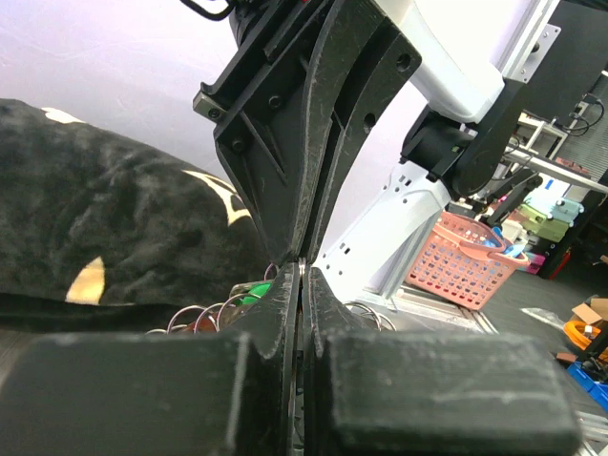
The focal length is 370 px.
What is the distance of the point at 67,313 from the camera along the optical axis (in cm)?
40.9

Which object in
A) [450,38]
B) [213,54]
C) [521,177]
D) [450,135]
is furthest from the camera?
[521,177]

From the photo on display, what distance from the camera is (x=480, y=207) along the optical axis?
1.317 meters

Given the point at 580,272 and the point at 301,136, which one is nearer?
the point at 301,136

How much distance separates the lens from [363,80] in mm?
177

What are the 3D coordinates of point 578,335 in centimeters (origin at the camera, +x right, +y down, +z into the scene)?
(227.7, 89.0, 306.2)

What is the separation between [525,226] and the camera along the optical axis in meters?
4.635

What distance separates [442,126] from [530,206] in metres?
4.924

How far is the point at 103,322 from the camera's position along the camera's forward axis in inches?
17.07

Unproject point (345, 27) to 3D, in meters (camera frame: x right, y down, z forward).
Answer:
(0.018, -0.085, 0.157)

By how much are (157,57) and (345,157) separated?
56.4 centimetres

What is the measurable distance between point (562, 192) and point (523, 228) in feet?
1.914

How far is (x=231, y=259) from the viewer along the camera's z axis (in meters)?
0.421

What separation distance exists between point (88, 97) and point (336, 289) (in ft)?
1.739

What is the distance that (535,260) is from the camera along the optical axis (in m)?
4.398

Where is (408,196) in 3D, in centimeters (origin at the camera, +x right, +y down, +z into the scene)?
(11.7, -3.6, 42.3)

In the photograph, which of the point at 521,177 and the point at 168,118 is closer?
the point at 168,118

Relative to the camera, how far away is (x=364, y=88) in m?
0.176

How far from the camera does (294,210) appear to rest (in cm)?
15.6

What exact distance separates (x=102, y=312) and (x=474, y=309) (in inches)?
33.05

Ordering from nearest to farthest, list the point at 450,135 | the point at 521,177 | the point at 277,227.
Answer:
the point at 277,227 → the point at 450,135 → the point at 521,177

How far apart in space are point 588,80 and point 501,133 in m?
0.683
